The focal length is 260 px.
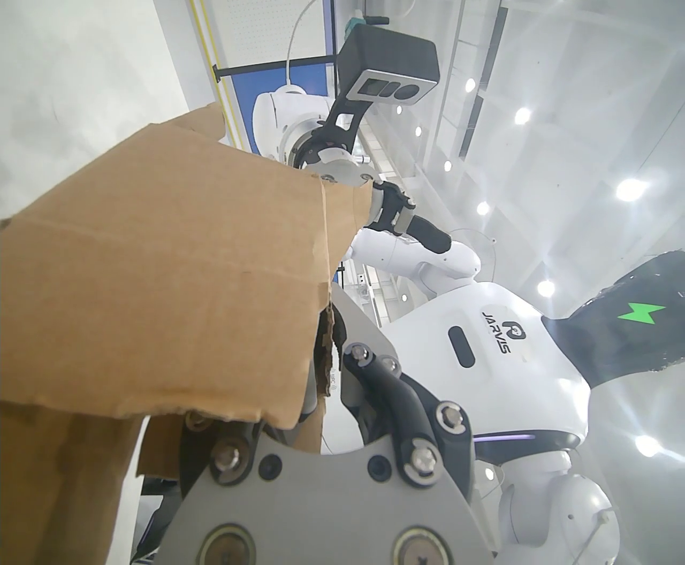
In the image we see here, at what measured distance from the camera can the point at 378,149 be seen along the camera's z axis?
6364 millimetres

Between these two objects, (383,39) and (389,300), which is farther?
(389,300)

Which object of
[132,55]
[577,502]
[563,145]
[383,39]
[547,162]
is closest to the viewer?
[383,39]

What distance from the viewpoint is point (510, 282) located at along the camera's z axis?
4110mm

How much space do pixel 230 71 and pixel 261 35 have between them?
16.73 inches

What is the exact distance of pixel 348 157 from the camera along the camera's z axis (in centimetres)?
24.0

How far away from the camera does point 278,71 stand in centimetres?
234.7

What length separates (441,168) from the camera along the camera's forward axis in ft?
17.596

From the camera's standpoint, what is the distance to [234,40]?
215.0cm

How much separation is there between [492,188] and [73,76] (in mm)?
5277

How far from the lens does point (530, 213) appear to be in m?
3.701

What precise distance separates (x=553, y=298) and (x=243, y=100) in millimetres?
4677

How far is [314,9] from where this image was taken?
200.1 centimetres

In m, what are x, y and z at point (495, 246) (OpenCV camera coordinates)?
(2.904, -0.700, 4.313)

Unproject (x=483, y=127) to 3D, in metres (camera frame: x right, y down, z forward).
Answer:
(2.659, -2.721, 4.173)

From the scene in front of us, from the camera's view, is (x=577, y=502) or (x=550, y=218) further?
(x=550, y=218)

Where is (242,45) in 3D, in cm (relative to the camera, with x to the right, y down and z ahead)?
(-76.6, -219.7, 217.9)

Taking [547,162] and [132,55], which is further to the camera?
[547,162]

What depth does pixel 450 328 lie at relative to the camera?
0.423 m

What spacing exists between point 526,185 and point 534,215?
465mm

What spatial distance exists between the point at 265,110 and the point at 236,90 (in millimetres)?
2913

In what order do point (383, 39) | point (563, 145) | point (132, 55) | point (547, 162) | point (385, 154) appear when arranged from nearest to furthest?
point (383, 39)
point (132, 55)
point (563, 145)
point (547, 162)
point (385, 154)

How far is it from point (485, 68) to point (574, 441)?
18.270 feet
